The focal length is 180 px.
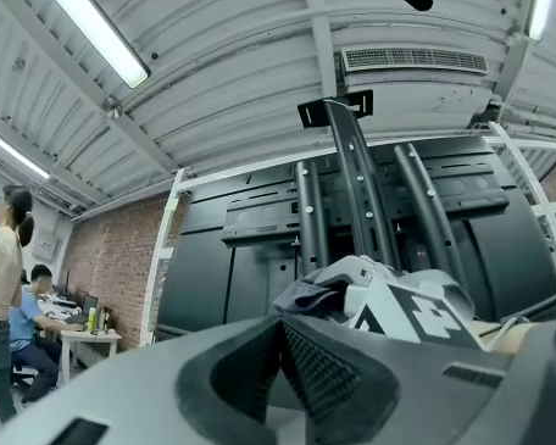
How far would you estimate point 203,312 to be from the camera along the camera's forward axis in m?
0.433

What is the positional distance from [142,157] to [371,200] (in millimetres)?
2767

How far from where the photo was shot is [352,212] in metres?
0.339

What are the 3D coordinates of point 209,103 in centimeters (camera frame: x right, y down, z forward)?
(-64.7, -113.4, 150.4)

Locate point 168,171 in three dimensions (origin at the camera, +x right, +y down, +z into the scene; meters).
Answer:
(-1.404, -0.665, 2.125)

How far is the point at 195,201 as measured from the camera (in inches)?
26.29

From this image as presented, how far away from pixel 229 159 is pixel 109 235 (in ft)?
7.528

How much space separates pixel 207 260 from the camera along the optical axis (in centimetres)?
50.9

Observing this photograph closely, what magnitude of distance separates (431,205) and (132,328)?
2408mm

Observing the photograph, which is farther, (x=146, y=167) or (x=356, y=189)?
(x=146, y=167)

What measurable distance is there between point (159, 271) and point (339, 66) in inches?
69.51

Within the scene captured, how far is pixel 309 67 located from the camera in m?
1.214

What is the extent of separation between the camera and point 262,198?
1.430 ft

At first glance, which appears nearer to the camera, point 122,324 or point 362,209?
point 362,209

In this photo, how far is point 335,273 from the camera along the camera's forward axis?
0.202 metres

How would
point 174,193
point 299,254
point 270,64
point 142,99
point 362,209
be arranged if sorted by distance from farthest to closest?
point 142,99
point 270,64
point 174,193
point 299,254
point 362,209

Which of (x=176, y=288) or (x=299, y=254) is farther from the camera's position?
(x=176, y=288)

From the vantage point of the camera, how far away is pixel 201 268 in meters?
0.502

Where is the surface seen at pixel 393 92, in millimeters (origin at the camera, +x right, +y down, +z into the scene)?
(852, -967, 1067)

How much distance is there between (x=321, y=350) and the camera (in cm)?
6.8

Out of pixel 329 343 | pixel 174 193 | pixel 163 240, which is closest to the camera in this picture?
pixel 329 343

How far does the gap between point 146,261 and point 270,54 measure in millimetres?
2313

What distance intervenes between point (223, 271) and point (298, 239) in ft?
0.769
